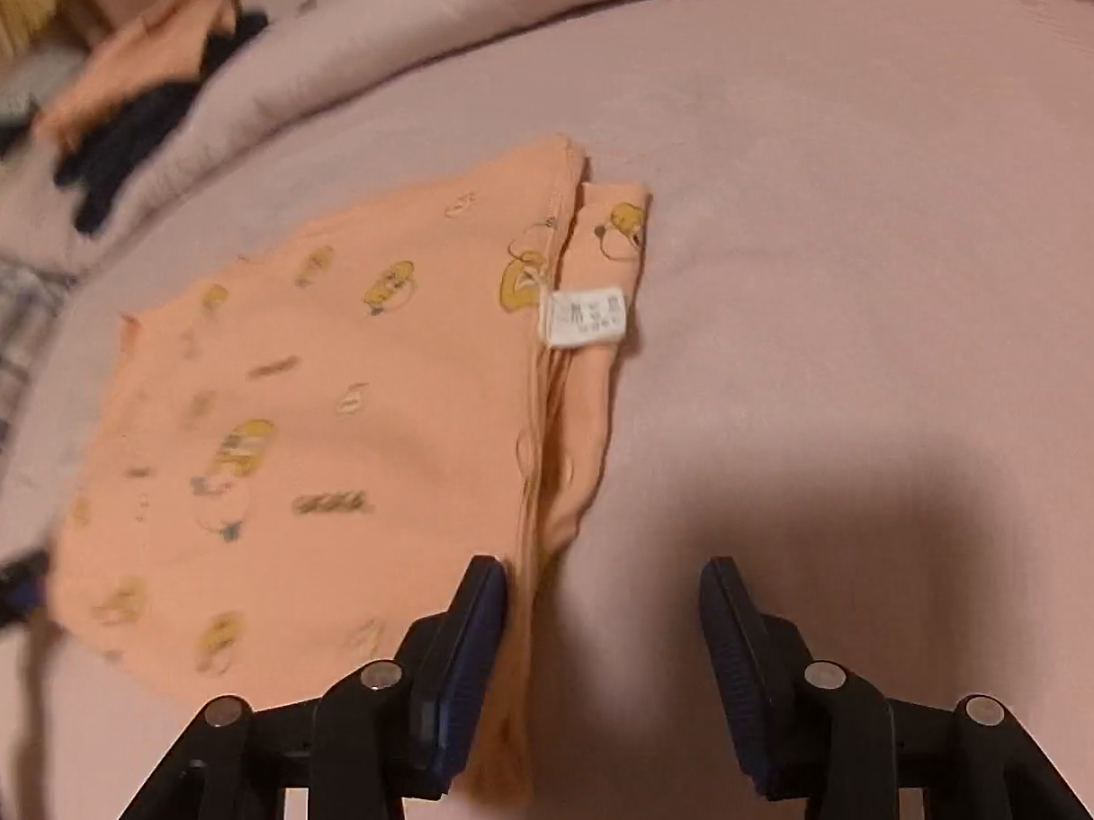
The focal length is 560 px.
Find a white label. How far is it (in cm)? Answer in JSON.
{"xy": [572, 315], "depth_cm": 17.7}
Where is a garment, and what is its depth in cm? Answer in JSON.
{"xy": [352, 412], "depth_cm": 18.7}
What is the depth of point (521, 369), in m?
0.172
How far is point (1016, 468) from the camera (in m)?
0.122
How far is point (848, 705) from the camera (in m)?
0.070
